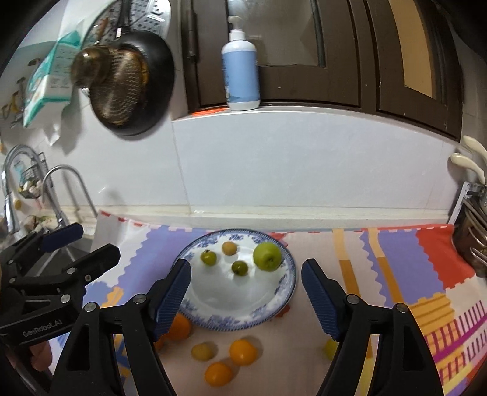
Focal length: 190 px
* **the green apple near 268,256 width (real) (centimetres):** 5
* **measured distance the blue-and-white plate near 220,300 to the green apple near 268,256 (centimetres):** 10
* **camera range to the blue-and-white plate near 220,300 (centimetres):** 27
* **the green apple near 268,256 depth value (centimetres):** 29
